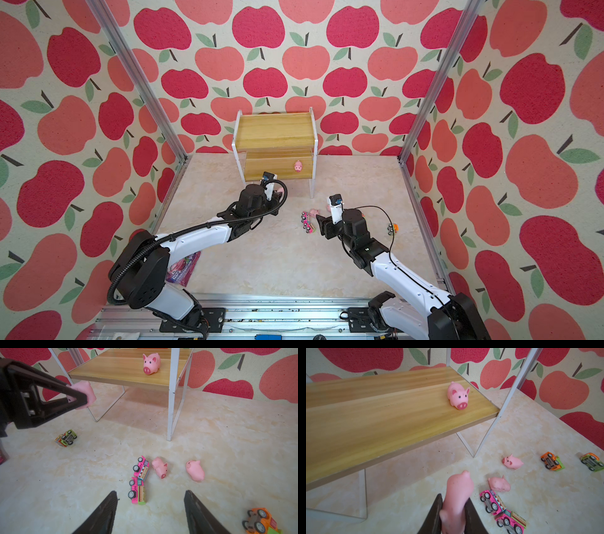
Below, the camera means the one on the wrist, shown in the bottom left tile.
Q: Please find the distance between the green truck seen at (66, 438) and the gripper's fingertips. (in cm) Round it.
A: The fingertips are 36 centimeters from the green truck seen at (66, 438).
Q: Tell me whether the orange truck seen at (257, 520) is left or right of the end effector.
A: Looks like right.
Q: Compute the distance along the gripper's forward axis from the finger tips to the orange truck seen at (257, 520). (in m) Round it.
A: 0.04 meters ahead.
